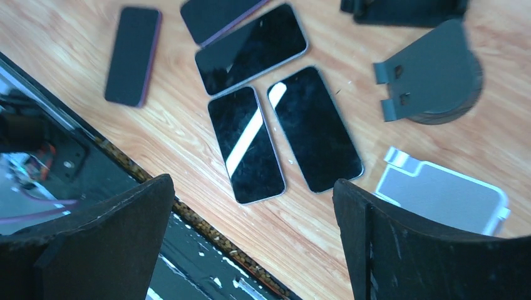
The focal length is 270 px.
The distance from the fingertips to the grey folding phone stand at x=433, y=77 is two hundred four millimetres.
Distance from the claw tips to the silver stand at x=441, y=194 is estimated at one hundred eighty-two millimetres.
